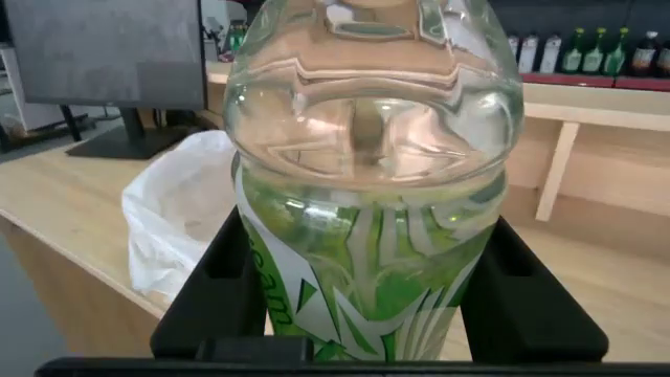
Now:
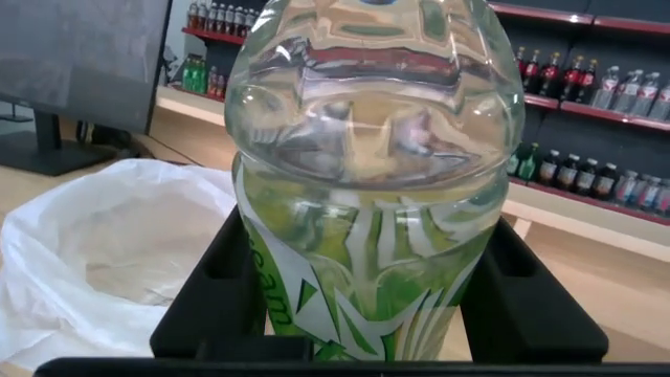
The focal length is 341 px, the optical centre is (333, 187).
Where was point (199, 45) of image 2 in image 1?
[239, 9]
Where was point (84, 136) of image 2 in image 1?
[160, 121]
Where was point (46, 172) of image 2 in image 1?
[140, 157]
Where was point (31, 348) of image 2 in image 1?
[162, 280]
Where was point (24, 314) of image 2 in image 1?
[151, 260]
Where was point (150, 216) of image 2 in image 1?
[222, 178]
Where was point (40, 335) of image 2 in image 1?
[164, 272]
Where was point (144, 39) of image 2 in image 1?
[184, 22]
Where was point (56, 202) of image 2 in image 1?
[150, 178]
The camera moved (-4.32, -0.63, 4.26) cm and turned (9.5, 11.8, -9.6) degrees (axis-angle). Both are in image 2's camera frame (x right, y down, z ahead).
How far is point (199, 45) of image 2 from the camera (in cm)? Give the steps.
In image 1: (239, 9)
Lens distortion: small
Corrected for the turn = (239, 9) rotated by (-9.5, -11.8, 9.6) degrees = (196, 48)
Disparity in x = 196 - 199 = -3 px, too small to triangulate
Depth ~ 232.1 cm
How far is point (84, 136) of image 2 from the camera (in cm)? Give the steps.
In image 1: (160, 121)
Lens distortion: small
Corrected for the turn = (160, 121) rotated by (-9.5, -11.8, 9.6) degrees = (78, 136)
Disparity in x = 78 - 84 = -6 px, too small to triangulate
Depth ~ 81.2 cm
